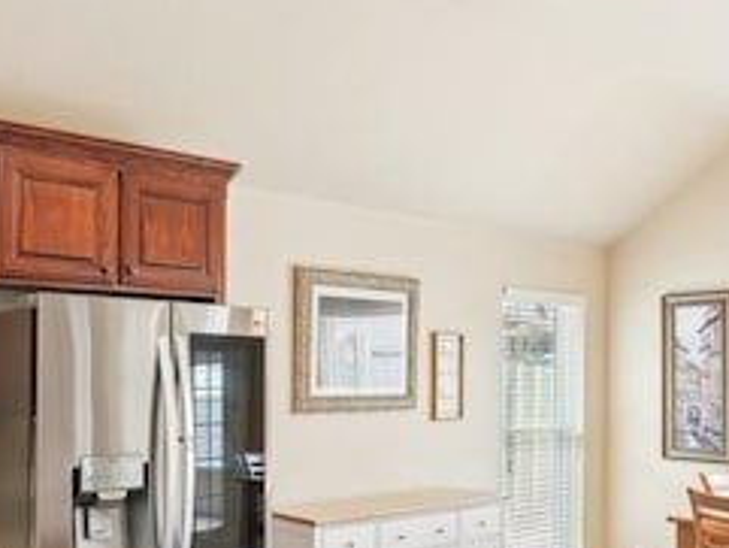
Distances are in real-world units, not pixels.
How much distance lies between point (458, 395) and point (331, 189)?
5.07 feet

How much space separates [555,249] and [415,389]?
158 centimetres

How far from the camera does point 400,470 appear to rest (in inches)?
191

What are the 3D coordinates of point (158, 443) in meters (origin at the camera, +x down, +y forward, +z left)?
(0.58, 2.80, 0.71)

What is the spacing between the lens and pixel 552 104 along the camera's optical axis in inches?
184

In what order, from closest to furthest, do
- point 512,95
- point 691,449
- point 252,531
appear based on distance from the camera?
1. point 252,531
2. point 512,95
3. point 691,449

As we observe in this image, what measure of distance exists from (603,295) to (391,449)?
224 centimetres

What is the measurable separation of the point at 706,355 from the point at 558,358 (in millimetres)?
893

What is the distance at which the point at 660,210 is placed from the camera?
19.9 feet

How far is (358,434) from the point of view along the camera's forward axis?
4643 millimetres

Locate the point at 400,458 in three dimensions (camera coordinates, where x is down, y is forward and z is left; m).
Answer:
(1.07, 4.87, -0.19)

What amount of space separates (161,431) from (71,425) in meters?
0.33

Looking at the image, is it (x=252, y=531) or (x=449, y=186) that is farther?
(x=449, y=186)

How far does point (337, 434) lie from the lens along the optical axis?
454cm

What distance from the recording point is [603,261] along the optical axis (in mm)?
6292

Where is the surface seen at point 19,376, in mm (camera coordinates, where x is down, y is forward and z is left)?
(331, 2599, 1109)

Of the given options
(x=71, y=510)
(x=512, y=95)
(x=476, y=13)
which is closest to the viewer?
(x=71, y=510)

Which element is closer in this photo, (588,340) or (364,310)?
(364,310)

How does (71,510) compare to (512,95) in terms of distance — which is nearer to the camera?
(71,510)

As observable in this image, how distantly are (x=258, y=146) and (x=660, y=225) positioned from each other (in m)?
3.15

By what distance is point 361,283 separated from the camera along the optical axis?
186 inches

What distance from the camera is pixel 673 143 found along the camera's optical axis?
18.0 feet

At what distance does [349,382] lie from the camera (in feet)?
15.2
